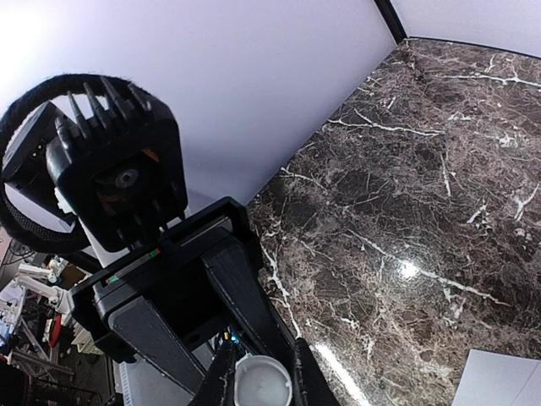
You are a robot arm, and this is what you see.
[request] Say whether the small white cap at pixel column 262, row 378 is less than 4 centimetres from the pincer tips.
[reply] Yes
